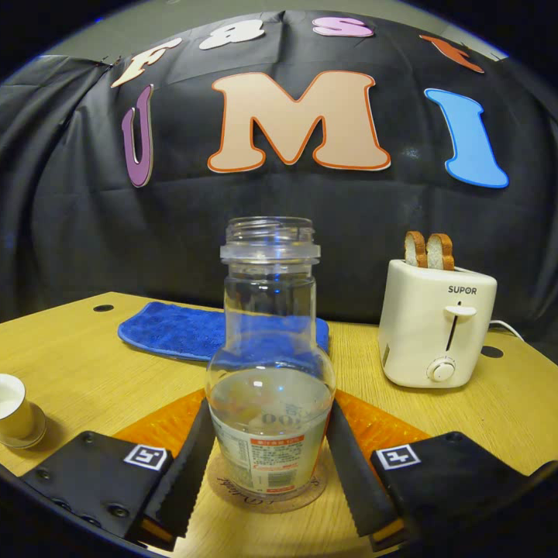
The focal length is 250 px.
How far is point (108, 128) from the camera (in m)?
0.528
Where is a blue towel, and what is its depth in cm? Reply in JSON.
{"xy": [171, 330], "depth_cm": 38.9}
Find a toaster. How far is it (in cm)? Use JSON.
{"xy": [437, 311], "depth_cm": 22.4}
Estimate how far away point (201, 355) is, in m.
0.321
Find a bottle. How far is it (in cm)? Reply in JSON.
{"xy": [271, 377], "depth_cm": 9.1}
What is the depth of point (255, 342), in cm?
9.4
